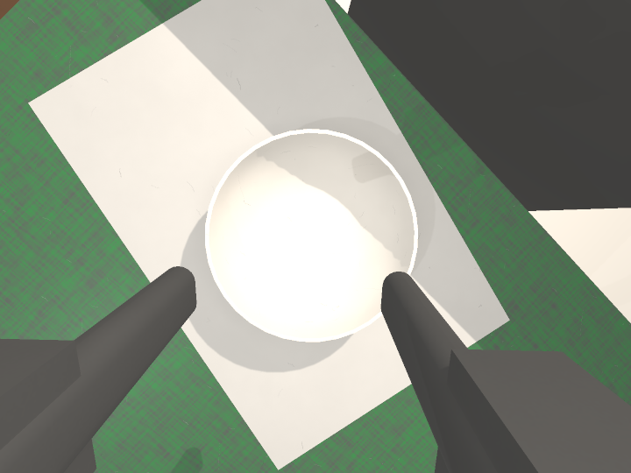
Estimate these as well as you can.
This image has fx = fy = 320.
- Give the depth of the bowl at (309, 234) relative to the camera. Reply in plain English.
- It's roughly 0.285 metres from the lens.
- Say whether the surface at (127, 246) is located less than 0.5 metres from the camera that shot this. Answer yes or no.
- Yes.
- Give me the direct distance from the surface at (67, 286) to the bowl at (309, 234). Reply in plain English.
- Estimated: 0.213 metres.
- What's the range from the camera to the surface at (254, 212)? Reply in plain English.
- About 0.276 metres from the camera.
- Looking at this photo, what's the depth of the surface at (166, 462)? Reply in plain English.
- Close to 0.292 metres.
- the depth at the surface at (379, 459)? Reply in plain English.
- I'd say 0.306 metres.
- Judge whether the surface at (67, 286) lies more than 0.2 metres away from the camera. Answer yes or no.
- Yes.
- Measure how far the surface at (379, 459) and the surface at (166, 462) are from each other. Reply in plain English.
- 0.196 metres
